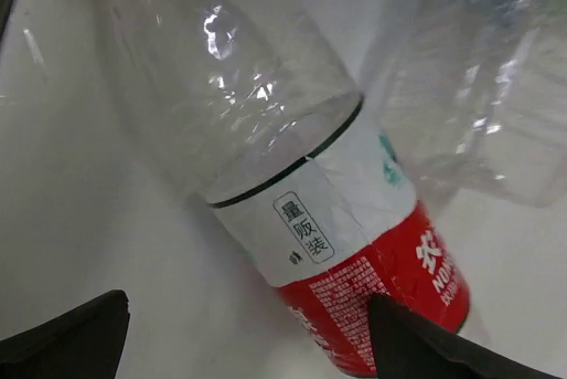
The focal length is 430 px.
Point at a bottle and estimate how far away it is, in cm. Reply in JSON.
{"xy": [349, 229], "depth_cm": 13.3}
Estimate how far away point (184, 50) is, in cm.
16.3
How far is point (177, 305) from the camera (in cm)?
19.4
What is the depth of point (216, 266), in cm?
19.3
